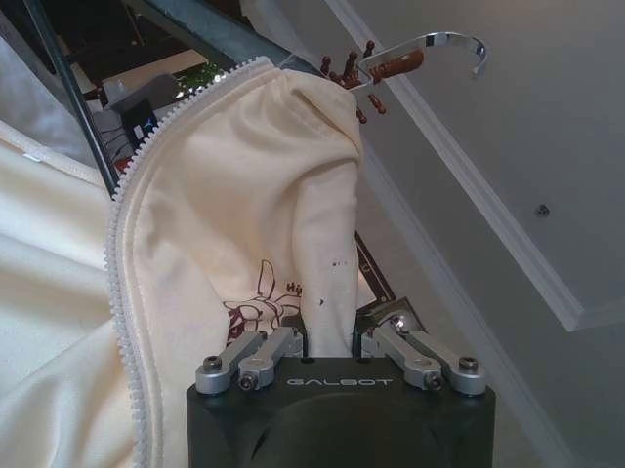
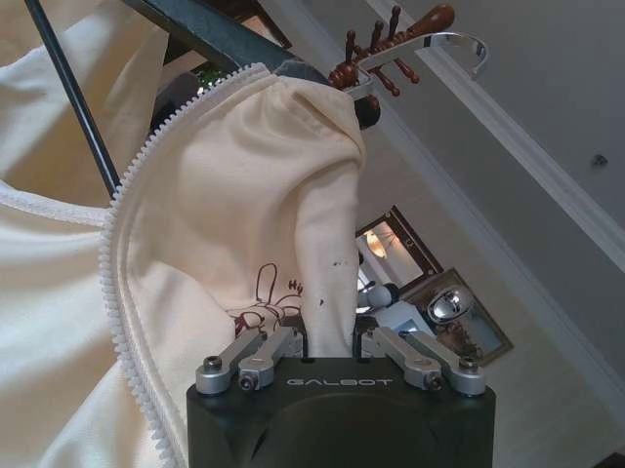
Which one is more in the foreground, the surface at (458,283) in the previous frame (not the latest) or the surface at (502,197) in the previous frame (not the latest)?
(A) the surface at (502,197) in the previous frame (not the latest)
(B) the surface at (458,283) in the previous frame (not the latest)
(A) the surface at (502,197) in the previous frame (not the latest)

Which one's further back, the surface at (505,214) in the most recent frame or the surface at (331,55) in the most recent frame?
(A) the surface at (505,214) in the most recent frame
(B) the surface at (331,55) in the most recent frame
(B) the surface at (331,55) in the most recent frame

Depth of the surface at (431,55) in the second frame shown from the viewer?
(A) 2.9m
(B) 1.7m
(A) 2.9m

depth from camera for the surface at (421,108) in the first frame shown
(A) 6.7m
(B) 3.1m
(B) 3.1m

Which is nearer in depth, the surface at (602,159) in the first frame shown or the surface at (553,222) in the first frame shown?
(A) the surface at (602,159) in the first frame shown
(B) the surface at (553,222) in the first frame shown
(A) the surface at (602,159) in the first frame shown

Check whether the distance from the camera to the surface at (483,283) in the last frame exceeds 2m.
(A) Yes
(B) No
(A) Yes

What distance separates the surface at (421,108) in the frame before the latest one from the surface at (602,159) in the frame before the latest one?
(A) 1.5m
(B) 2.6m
(A) 1.5m

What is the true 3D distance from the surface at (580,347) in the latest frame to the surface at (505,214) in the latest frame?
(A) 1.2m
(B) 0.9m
(A) 1.2m

